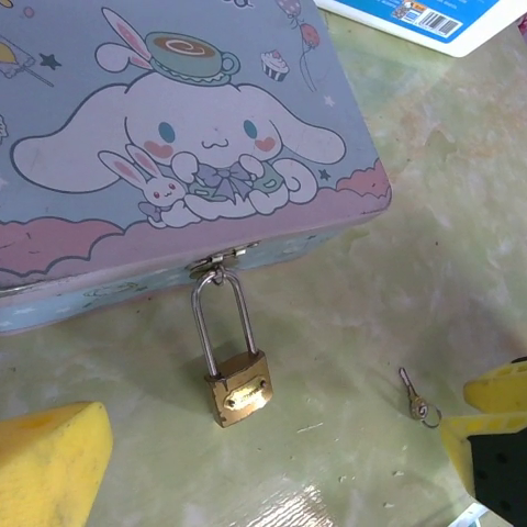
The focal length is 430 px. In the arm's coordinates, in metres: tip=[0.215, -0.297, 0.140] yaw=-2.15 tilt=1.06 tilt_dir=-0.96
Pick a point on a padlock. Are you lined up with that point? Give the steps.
Padlock: at (239, 389)
Going straight down, the gripper lands at: (167, 426)
Offset right in the picture ~ 0.024 m
Offset up in the picture ~ 0.016 m
Picture right, in the arm's axes = (cos(yaw), sin(yaw)) = (cos(-2.15), sin(-2.15)) = (-0.547, -0.837)
Picture up, in the arm's axes = (-sin(yaw), cos(yaw)) = (0.837, -0.547)
Move = offset right * picture right + offset up * picture up = 0.024 * (-0.547, -0.837) + 0.016 * (0.837, -0.547) = (0.000, -0.029) m
Goal = tip + move = (0.215, -0.297) + (0.000, -0.029) = (0.215, -0.326) m
Length of the move = sqrt(0.000**2 + (-0.029)**2) = 0.029 m
Lined up (within 0.02 m)? 0.029 >= 0.02, so no
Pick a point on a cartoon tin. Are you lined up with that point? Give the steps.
Cartoon tin: at (166, 132)
Going straight down, the gripper lands at: (167, 426)
Offset right in the picture ~ -0.037 m
Offset up in the picture ~ 0.093 m
Picture right, in the arm's axes = (cos(yaw), sin(yaw)) = (cos(-2.15), sin(-2.15)) = (-0.547, -0.837)
Picture up, in the arm's axes = (-sin(yaw), cos(yaw)) = (0.837, -0.547)
Move = offset right * picture right + offset up * picture up = -0.037 * (-0.547, -0.837) + 0.093 * (0.837, -0.547) = (0.098, -0.020) m
Goal = tip + move = (0.215, -0.297) + (0.098, -0.020) = (0.313, -0.317) m
Length of the move = sqrt(0.098**2 + (-0.020)**2) = 0.100 m
Lined up (within 0.02 m)? 0.100 >= 0.02, so no
